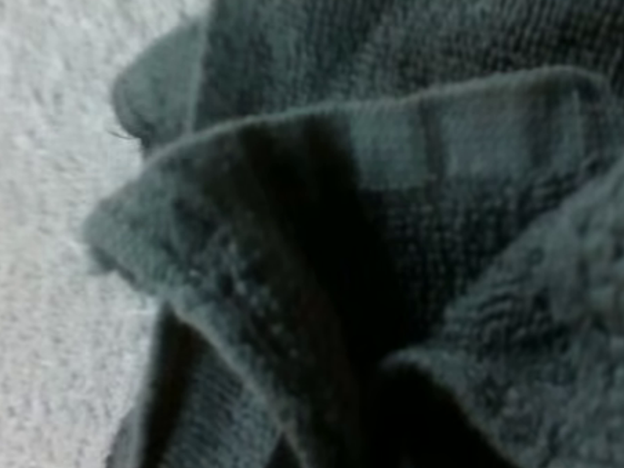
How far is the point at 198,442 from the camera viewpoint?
17.0cm

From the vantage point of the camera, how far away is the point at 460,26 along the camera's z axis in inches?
6.55

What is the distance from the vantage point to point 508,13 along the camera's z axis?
162 mm

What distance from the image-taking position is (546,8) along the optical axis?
0.16m

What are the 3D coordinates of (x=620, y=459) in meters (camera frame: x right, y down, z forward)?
(0.047, 0.035, 0.128)

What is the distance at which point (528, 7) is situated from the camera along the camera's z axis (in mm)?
160

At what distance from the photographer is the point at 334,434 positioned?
0.395 feet

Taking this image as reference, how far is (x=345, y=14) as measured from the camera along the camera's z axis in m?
0.17

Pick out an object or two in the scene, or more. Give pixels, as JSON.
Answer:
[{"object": "towel", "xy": [445, 187]}]

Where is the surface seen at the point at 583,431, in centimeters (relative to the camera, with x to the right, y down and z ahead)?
(4.2, 3.1, 13.0)

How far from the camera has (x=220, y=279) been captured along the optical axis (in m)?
0.14
